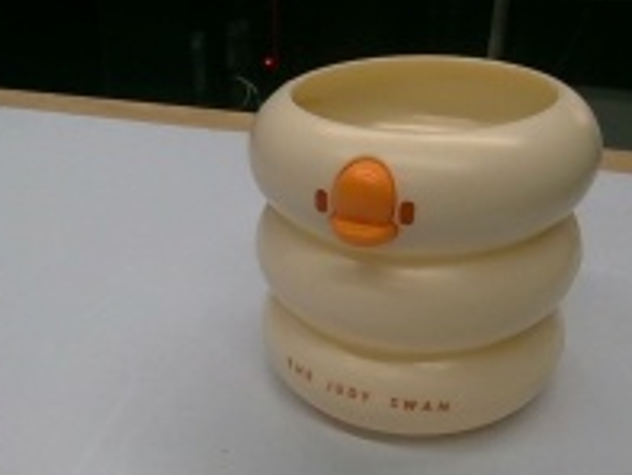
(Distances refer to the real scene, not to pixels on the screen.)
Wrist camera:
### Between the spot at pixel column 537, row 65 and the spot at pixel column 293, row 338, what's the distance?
156.7 centimetres

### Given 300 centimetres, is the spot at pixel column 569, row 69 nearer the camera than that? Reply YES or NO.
YES

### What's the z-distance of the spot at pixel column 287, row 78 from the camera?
207.4 centimetres

